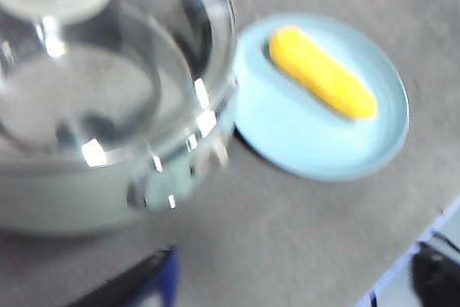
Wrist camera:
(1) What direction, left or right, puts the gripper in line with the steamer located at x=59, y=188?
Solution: left
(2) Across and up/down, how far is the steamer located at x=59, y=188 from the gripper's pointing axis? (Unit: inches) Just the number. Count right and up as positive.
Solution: -5.6, -1.7
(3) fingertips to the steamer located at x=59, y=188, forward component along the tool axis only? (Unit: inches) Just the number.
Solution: 5.9
